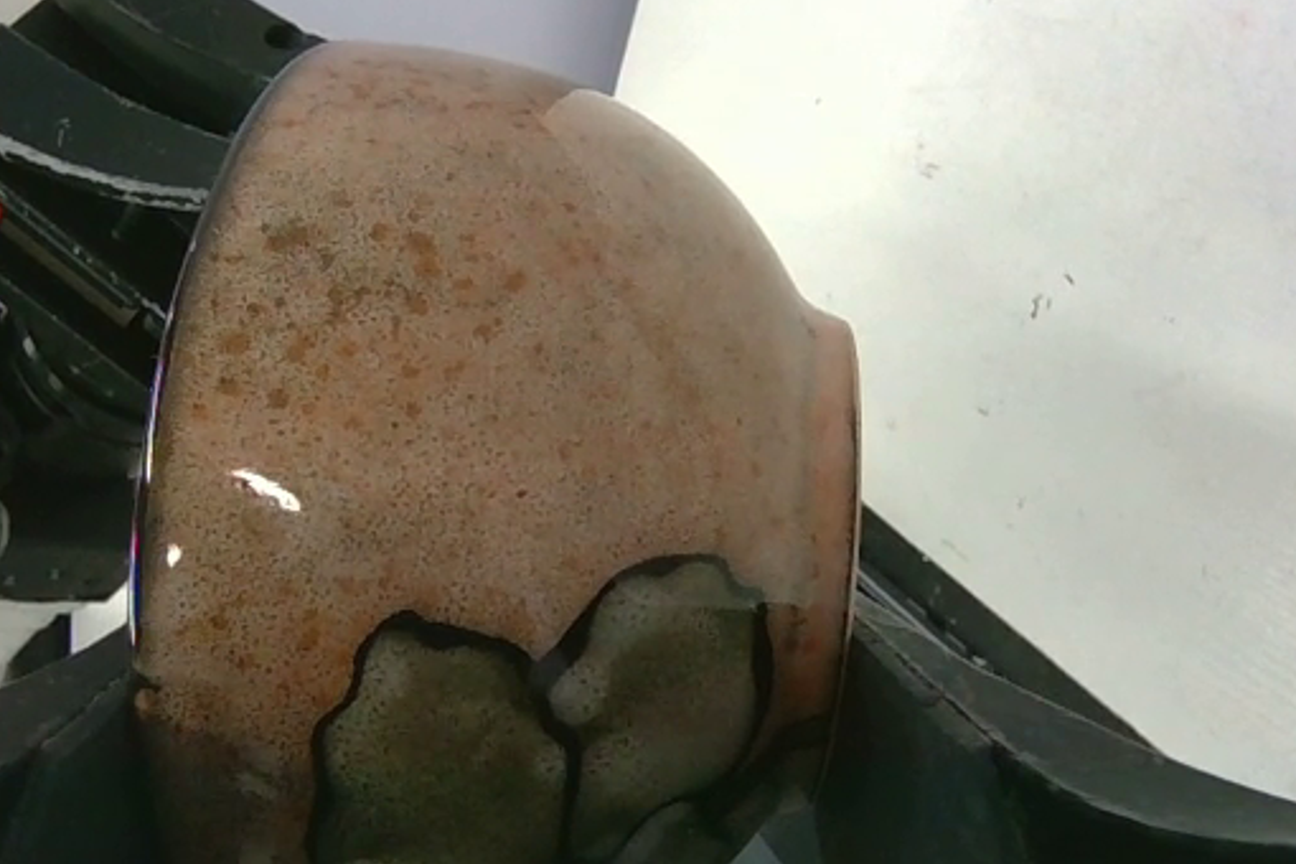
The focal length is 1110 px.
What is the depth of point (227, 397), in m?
0.09
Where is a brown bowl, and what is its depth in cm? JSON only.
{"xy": [491, 562], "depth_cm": 9.6}
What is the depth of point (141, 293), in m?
0.20
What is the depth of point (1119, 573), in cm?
37.1
